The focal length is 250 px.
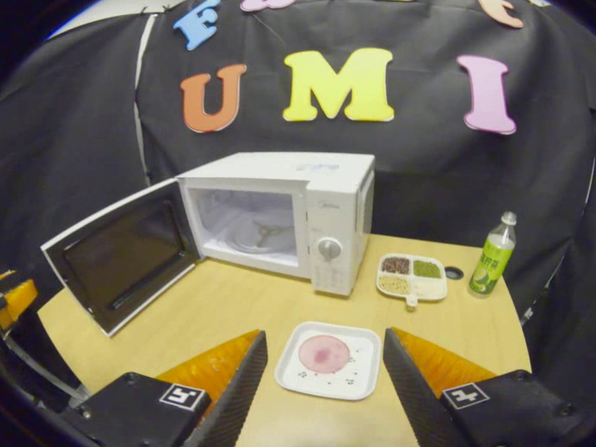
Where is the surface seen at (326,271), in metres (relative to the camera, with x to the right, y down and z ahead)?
(0.052, 0.101, 0.443)

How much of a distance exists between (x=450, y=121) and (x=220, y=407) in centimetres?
80.7

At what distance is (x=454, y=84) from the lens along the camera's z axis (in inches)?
20.01

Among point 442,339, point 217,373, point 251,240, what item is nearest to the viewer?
point 217,373

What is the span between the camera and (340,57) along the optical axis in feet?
2.039

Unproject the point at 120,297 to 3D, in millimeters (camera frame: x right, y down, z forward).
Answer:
(-388, 170, 409)

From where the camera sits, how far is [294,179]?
1.361 feet

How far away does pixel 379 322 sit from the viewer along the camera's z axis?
1.287 ft

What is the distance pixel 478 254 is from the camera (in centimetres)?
55.4

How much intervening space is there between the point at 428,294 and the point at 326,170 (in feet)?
1.149

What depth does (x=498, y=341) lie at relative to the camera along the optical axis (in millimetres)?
280

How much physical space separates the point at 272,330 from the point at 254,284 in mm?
154

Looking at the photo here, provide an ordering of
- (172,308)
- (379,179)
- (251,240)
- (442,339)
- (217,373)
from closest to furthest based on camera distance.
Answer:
(217,373) → (442,339) → (172,308) → (251,240) → (379,179)

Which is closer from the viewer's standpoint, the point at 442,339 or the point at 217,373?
the point at 217,373

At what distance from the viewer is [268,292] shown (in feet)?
1.650

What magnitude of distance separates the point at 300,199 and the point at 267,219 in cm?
27.2

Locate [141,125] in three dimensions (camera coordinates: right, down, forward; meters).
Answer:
(-0.764, -0.547, 0.931)

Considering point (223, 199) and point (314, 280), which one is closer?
point (314, 280)

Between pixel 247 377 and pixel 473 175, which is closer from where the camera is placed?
pixel 247 377

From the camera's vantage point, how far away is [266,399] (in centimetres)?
26.3

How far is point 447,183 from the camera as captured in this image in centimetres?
64.3

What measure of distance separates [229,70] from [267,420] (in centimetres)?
104.6

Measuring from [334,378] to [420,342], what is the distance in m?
0.256
